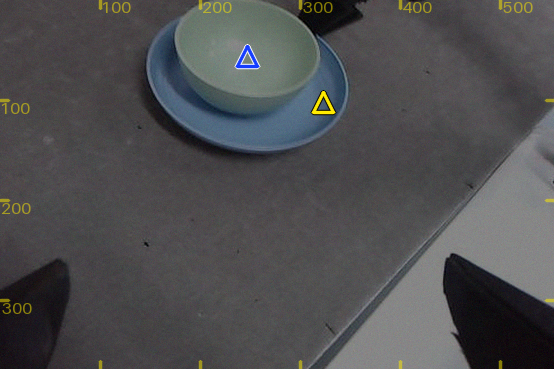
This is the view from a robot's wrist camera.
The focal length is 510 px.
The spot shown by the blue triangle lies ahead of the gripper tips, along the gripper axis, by 0.437 m.
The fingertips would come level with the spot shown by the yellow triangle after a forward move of 0.406 m.
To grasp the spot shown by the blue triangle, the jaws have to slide left.
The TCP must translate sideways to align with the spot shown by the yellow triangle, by 0.066 m right.
